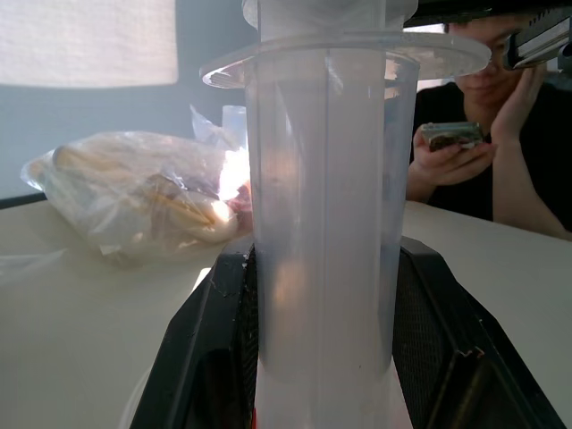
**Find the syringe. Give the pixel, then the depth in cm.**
(x=322, y=224), 7.3 centimeters

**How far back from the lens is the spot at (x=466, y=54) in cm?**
Around 7.0 centimeters.

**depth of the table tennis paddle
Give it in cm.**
I don't see the table tennis paddle anywhere in the frame.

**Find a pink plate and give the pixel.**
I'd need a view that shows the pink plate, and this one doesn't.

